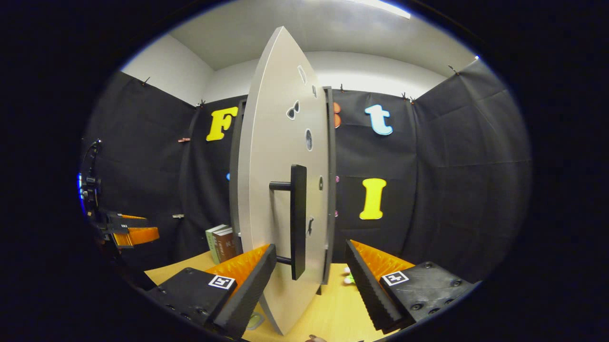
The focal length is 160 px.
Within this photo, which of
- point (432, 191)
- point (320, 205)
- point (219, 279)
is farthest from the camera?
point (432, 191)

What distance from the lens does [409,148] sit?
2.803 feet

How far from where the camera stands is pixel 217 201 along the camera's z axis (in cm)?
94.1

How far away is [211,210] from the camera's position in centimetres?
94.3

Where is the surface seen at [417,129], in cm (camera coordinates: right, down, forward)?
(80.0, -36.9, 83.6)

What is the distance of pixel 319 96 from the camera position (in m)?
0.398

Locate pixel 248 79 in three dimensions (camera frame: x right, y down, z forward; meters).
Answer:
(-0.516, -0.976, 1.057)

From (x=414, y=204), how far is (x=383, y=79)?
115.8cm

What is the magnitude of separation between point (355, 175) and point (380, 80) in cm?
95.8

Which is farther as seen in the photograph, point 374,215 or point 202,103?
point 202,103

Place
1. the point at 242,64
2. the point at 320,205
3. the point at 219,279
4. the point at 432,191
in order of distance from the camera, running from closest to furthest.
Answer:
the point at 219,279
the point at 320,205
the point at 432,191
the point at 242,64

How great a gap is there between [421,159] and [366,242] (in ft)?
2.400

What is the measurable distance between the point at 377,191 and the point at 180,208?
4.888 feet

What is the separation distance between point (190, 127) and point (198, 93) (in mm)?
421

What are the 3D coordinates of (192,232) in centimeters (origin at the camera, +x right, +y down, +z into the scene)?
(-93.5, 54.4, 92.6)

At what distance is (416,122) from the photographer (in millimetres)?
837

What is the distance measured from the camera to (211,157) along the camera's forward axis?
960 millimetres

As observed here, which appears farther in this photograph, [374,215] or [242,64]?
[242,64]

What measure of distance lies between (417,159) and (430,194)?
0.983ft

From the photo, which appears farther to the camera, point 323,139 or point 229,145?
point 229,145

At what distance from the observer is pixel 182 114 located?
90.5 centimetres

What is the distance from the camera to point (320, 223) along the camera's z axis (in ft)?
1.238

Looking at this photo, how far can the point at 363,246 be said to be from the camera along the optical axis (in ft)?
0.399
